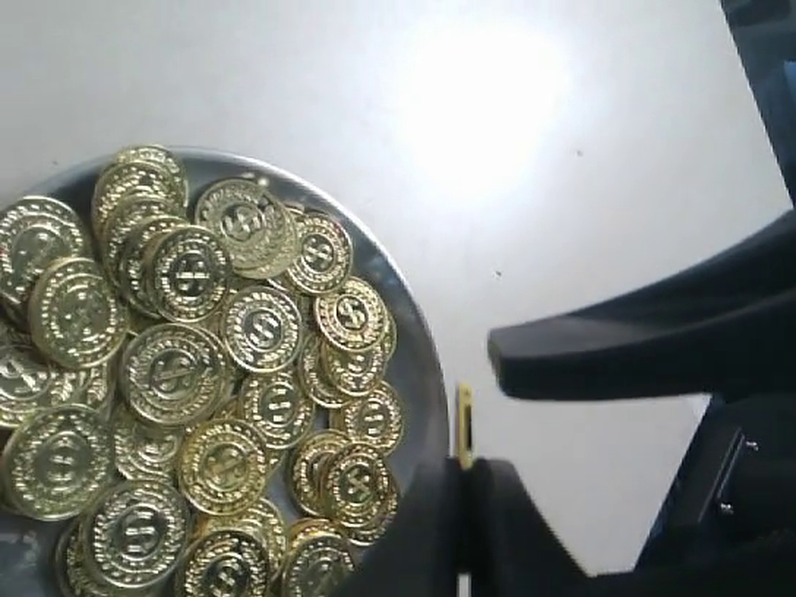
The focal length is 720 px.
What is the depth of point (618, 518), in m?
0.443
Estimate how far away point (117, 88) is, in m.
0.258
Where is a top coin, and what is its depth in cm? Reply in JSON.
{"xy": [348, 313], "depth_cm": 30.3}
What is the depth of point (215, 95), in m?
0.287
